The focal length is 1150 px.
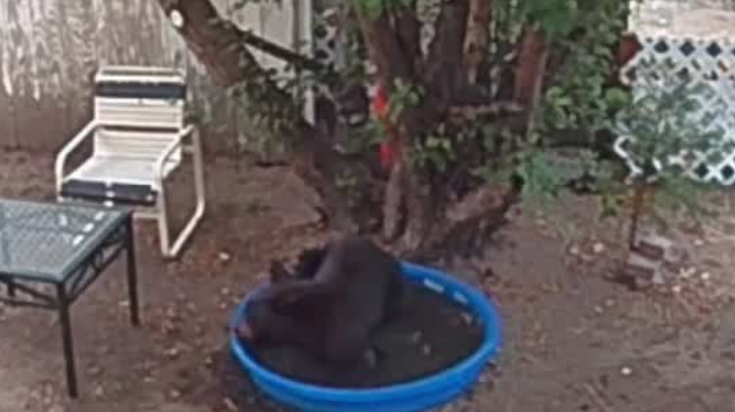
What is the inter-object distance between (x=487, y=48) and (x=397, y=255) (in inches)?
39.1

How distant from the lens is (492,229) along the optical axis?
5062 mm

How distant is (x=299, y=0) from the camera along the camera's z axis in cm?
605

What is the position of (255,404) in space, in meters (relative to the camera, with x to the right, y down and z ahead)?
(-0.40, 0.71, 4.10)

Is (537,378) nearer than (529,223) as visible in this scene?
Yes

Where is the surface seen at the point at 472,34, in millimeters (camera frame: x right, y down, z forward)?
(410, -667, 4497)

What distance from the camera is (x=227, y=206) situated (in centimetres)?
581

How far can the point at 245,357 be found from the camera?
4.08 m

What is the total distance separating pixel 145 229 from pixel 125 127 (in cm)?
52

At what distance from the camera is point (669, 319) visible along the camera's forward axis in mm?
4748

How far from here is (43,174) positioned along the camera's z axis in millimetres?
6284

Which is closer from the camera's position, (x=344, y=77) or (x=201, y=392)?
(x=201, y=392)

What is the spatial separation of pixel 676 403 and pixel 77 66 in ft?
12.5

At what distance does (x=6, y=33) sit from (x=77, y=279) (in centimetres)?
272

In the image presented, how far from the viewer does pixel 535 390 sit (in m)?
4.23

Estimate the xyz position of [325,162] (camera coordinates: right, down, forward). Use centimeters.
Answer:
(-19, -20, 514)

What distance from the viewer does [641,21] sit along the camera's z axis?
26.1ft

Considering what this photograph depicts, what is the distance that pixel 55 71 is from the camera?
6.40 metres

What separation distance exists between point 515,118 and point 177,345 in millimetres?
1587

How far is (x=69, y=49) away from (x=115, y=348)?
244 centimetres

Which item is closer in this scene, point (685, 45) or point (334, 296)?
point (334, 296)
